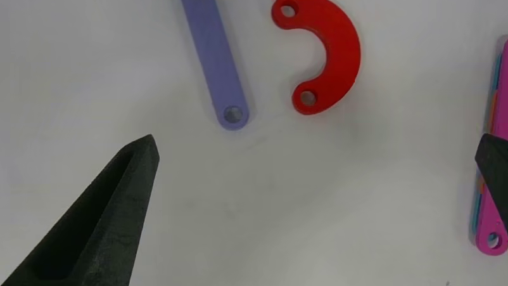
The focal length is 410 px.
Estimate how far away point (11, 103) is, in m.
0.22
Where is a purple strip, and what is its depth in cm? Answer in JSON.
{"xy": [213, 52], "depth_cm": 22.1}
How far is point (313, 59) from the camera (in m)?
0.24
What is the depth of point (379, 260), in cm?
23.7
